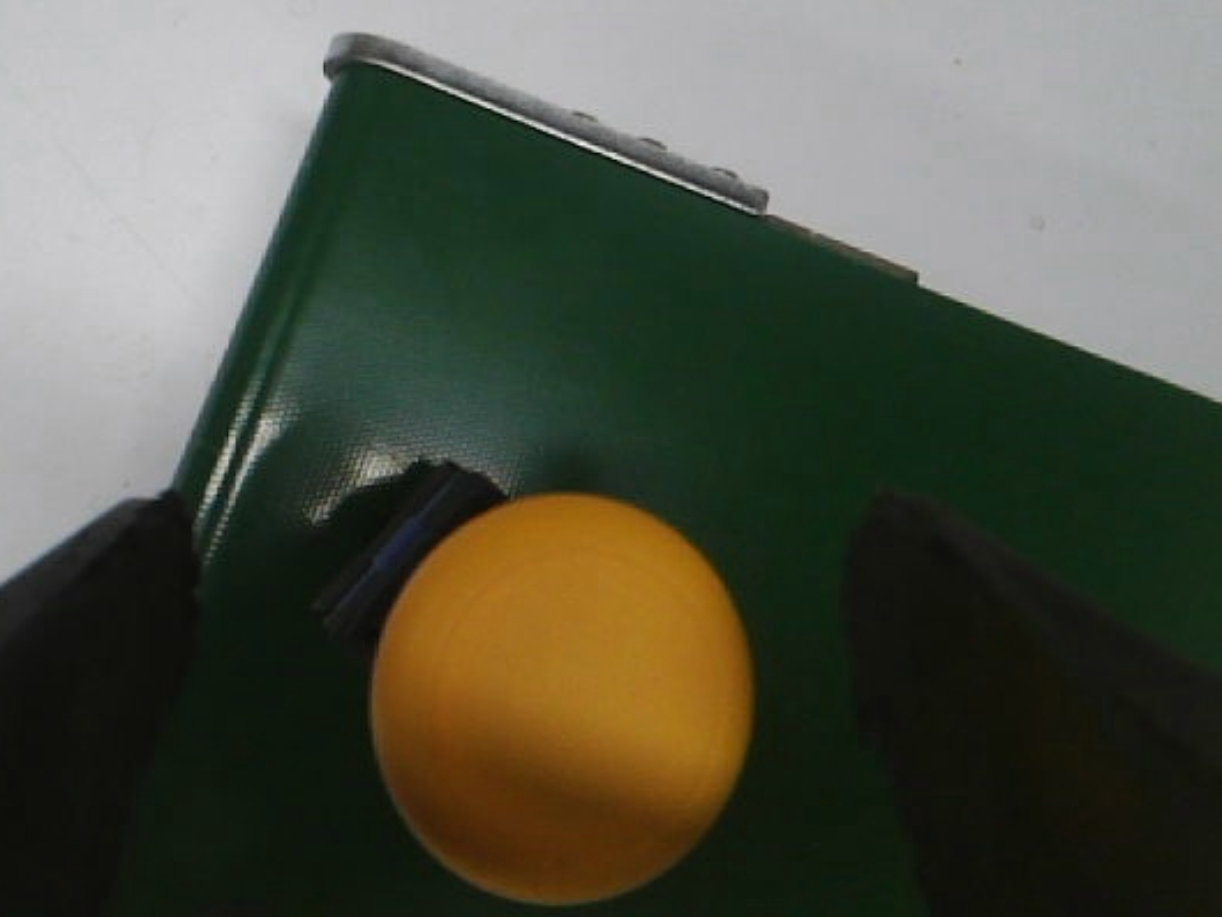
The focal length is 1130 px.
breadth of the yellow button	4.2 cm
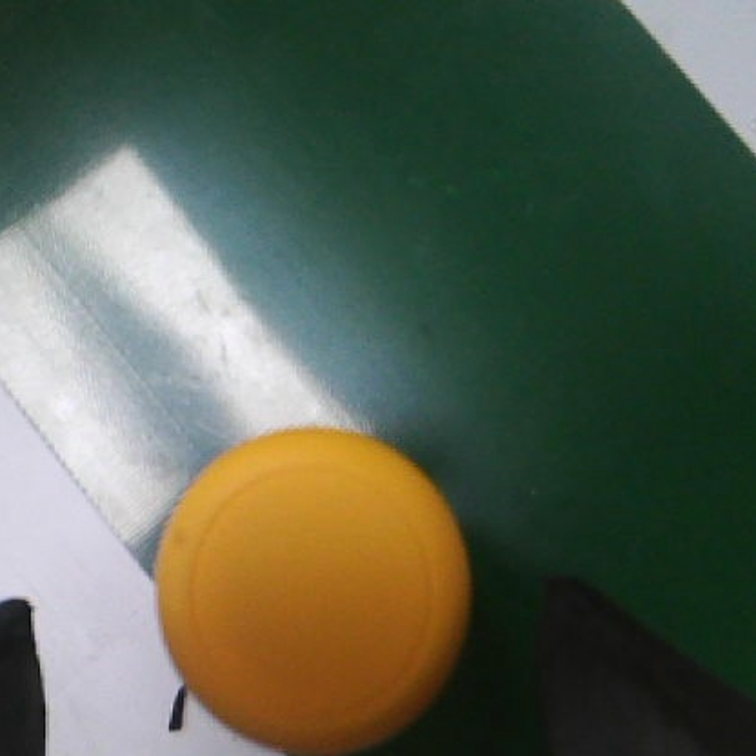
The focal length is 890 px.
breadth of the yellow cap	3.7 cm
